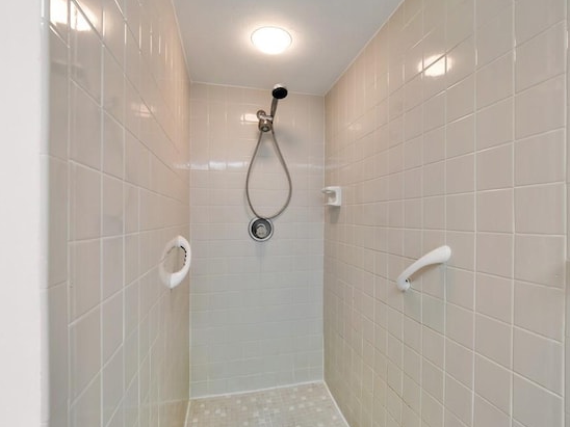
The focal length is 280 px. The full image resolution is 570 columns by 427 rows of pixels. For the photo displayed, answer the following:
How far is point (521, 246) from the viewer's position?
0.63 metres

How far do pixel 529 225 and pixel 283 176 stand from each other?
4.69 ft

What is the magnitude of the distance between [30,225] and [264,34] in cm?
129

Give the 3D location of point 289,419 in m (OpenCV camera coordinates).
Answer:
(0.03, 1.17, 1.54)

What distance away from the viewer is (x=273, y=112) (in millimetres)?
1664

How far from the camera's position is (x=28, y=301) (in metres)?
0.34

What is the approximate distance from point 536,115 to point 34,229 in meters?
0.93

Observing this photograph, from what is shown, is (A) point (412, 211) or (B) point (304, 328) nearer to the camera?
(A) point (412, 211)

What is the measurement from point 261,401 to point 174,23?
81.1 inches

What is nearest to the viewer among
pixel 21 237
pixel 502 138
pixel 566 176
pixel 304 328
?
pixel 21 237

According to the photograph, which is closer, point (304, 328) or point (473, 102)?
point (473, 102)

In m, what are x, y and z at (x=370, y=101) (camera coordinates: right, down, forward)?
(0.41, -0.53, 1.33)

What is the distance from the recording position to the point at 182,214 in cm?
150

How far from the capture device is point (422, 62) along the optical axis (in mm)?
968

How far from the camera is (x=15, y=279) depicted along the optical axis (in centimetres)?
34

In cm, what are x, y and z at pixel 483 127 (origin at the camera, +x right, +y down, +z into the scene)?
(54, -23, 73)

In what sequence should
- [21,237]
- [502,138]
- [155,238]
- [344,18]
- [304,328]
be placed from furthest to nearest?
[304,328]
[344,18]
[155,238]
[502,138]
[21,237]

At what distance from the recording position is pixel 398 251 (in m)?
1.09

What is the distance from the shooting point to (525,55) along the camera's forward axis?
0.63 meters

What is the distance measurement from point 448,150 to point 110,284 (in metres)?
0.95

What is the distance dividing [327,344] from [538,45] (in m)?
1.81

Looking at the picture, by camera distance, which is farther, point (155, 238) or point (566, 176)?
point (155, 238)

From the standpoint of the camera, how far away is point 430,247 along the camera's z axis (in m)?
0.92
